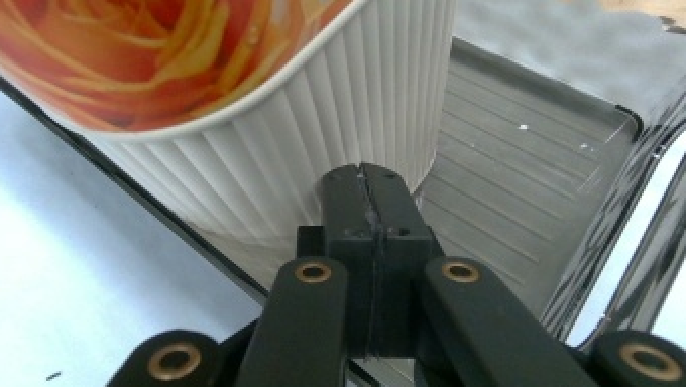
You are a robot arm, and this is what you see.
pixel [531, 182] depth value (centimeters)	17.9
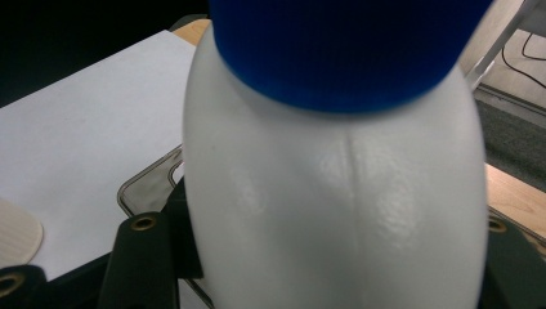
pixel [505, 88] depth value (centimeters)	130.6
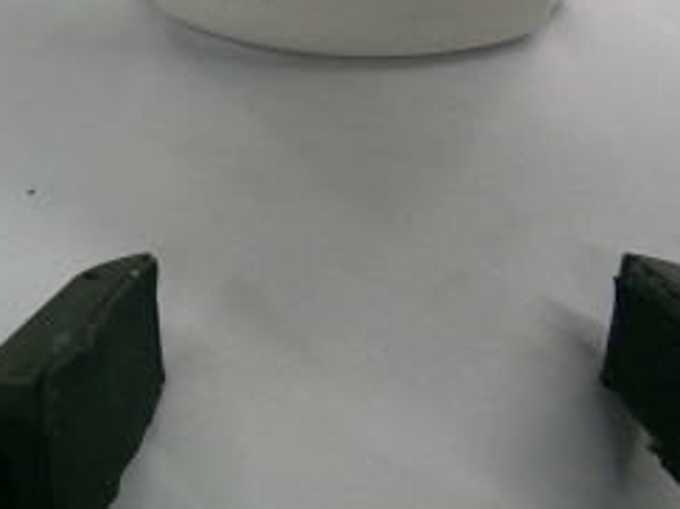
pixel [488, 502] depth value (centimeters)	9.4
